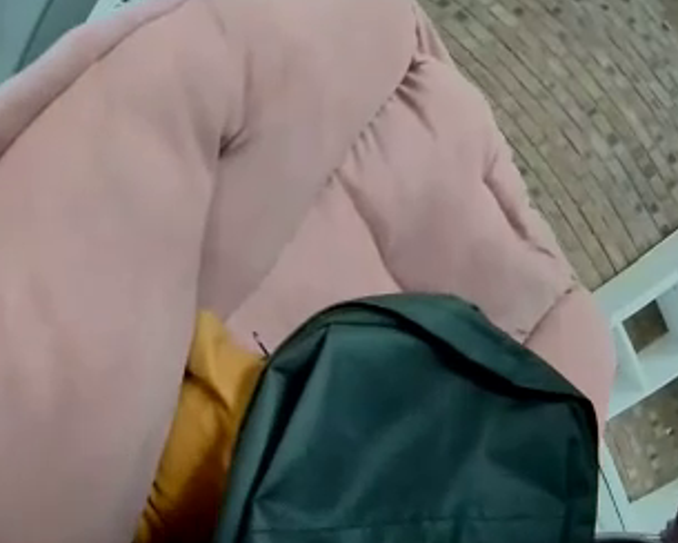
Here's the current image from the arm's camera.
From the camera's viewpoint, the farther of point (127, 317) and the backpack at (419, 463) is the backpack at (419, 463).
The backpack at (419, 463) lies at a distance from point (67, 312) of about 6.4 inches.
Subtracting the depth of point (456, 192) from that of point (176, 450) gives -7.6 inches.
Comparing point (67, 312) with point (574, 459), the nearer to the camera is point (67, 312).
